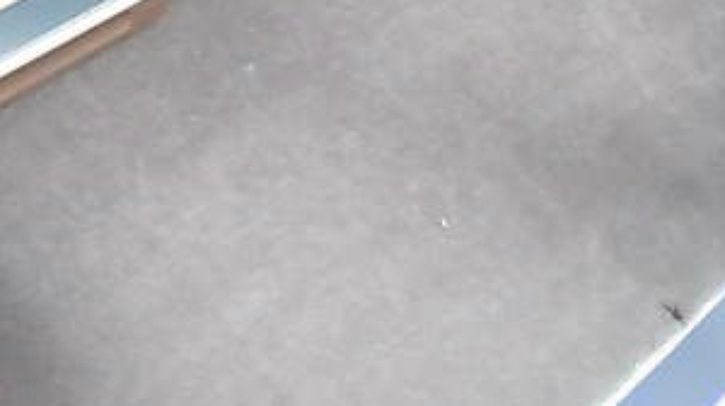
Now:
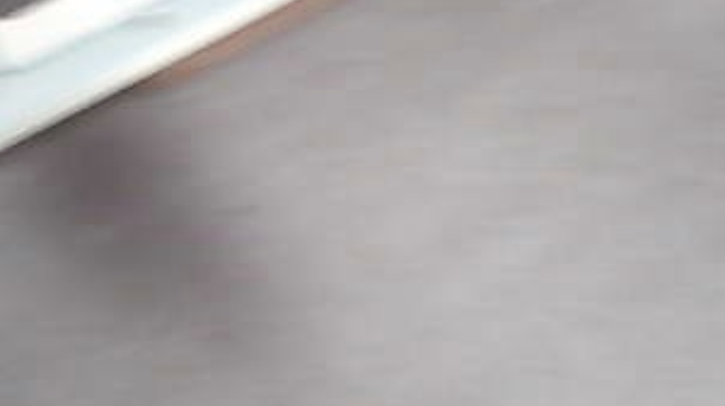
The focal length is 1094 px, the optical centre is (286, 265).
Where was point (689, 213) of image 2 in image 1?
[400, 257]
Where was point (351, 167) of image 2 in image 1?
[80, 237]
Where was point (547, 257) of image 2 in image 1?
[275, 309]
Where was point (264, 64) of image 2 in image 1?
out of view
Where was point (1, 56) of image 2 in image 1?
out of view
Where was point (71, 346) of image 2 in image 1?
out of view
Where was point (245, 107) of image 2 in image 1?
out of view
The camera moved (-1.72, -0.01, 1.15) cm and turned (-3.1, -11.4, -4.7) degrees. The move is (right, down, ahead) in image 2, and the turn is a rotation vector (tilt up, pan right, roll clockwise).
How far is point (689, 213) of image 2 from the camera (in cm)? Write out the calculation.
In image 1: (400, 257)
Lens distortion: small
With the camera's turn undone = (400, 257) rotated by (3.1, 11.4, 4.7) degrees = (631, 215)
Disparity in x = 631 − 689 = -58 px
Pixels from centre = 631 − 286 = 345 px
Depth = (focal length × move right − pixels from centre × move ahead) ÷ disparity = (1094 × (-1.72) − 345 × 1.15) ÷ (-58) = (-1881.68 − 396.75) ÷ (-58) = -2278.43 ÷ (-58) = 39.3 cm
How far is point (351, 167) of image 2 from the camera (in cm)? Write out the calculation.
In image 1: (80, 237)
Lens distortion: small
With the camera's turn undone = (80, 237) rotated by (3.1, 11.4, 4.7) degrees = (305, 171)
Disparity in x = 305 − 351 = -46 px
Pixels from centre = 305 − 286 = 19 px
Depth = (focal length × move right − pixels from centre × move ahead) ÷ disparity = (1094 × (-1.72) − 19 × 1.15) ÷ (-46) = (-1881.68 − 21.85) ÷ (-46) = -1903.53 ÷ (-46) = 41.4 cm
